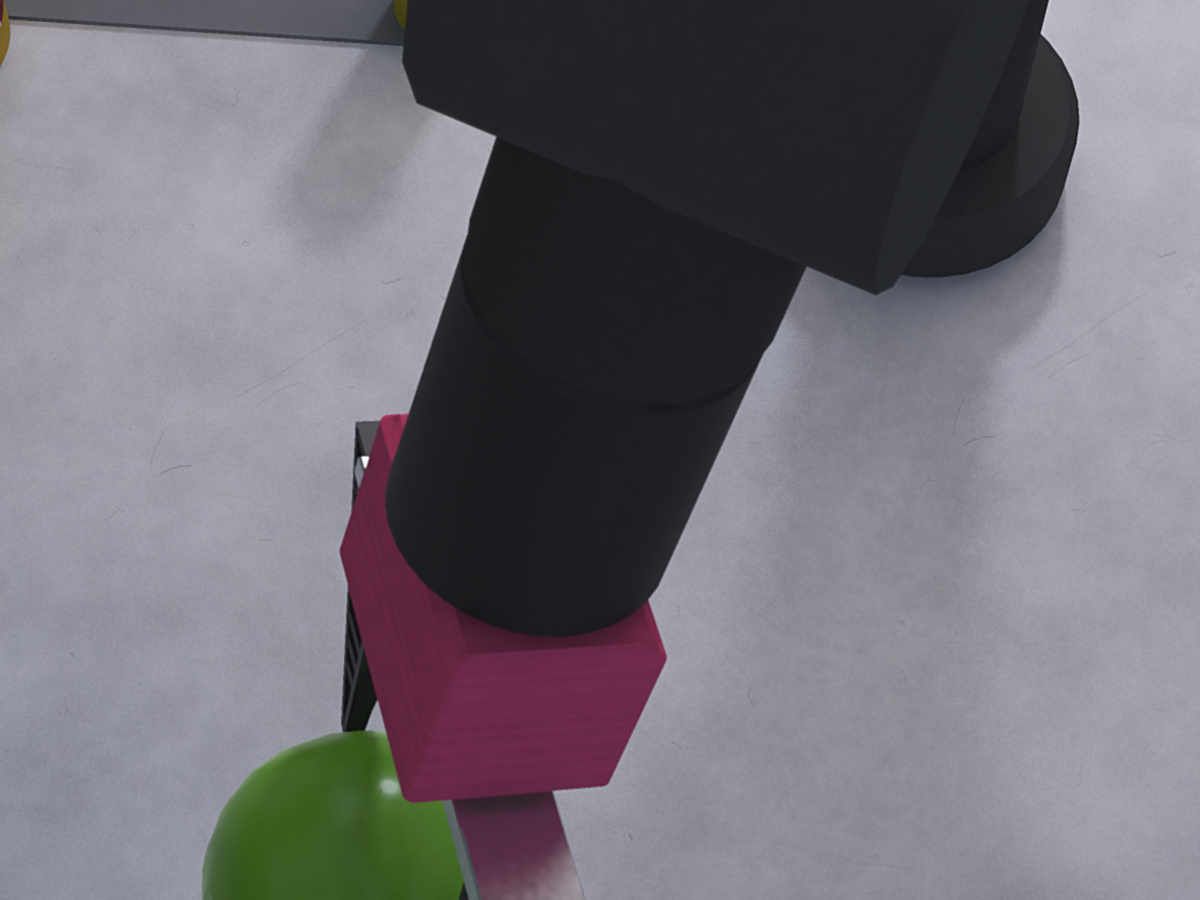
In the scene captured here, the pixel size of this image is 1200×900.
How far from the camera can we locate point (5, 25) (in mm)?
1018

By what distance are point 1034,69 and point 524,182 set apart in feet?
1.74

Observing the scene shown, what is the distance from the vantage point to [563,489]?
52.3 cm

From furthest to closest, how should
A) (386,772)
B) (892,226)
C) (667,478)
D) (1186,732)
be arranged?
(1186,732) > (386,772) > (667,478) > (892,226)

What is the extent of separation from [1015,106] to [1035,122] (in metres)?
0.03

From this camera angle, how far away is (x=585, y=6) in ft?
1.45

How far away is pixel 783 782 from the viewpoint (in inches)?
35.81

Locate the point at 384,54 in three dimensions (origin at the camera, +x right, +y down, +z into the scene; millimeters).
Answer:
(-74, -136, 1029)

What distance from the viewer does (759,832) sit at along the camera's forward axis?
902mm

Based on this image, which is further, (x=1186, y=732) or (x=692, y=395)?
(x=1186, y=732)

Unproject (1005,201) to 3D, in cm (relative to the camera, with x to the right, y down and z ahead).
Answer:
(13.1, -8.0, 96.4)

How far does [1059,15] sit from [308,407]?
29.8cm

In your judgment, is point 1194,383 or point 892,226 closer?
point 892,226

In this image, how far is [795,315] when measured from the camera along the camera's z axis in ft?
3.23

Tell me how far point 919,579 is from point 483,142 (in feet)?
0.70

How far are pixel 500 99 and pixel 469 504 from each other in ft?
0.33

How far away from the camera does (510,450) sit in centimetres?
52.0

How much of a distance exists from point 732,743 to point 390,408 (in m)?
0.16

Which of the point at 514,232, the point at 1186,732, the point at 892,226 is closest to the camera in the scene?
the point at 892,226

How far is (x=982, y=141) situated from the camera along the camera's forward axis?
0.96 metres

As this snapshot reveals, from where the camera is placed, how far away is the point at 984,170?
0.97 meters

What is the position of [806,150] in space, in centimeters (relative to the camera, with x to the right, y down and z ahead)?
(3.0, -4.4, 43.9)

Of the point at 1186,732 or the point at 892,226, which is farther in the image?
the point at 1186,732
